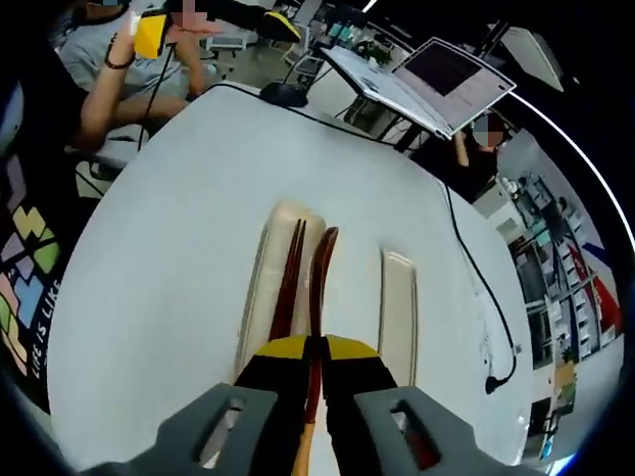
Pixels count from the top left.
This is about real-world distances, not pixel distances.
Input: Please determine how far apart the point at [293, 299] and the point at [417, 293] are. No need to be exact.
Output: 16 centimeters
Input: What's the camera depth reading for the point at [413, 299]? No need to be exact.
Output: 24 centimeters
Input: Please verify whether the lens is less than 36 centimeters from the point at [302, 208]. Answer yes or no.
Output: yes
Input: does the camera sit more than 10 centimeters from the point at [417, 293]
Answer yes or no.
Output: yes
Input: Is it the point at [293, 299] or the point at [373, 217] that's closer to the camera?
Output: the point at [293, 299]
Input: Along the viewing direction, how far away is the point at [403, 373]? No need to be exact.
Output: 18 centimeters
